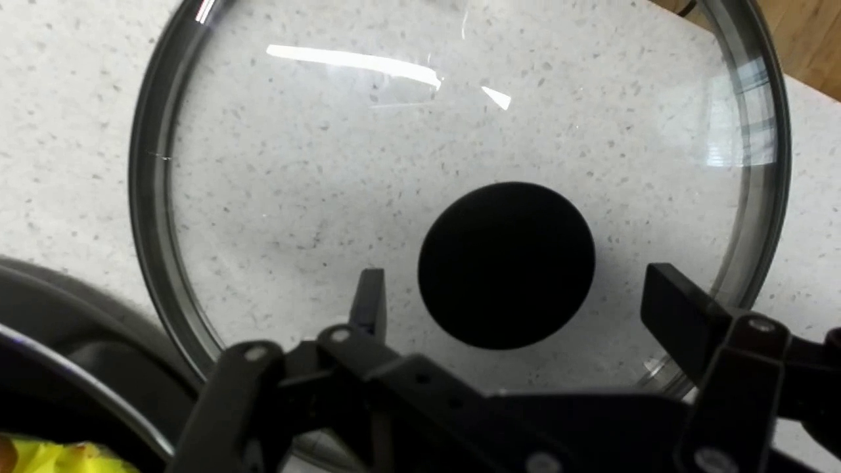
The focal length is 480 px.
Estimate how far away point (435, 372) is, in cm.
9.1
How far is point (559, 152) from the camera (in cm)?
21.1
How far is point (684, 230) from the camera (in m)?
0.228
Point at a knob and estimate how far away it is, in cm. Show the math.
Position in the image: (506, 266)
Edges: (443, 329), (570, 202)
Size in the image = sqrt((570 - 443)**2 + (329 - 202)**2) = 180 px
True size ~ 5.7 cm
Depth = focal length * true size / size in the image = 480 * 5.7 / 180 = 15.2 cm
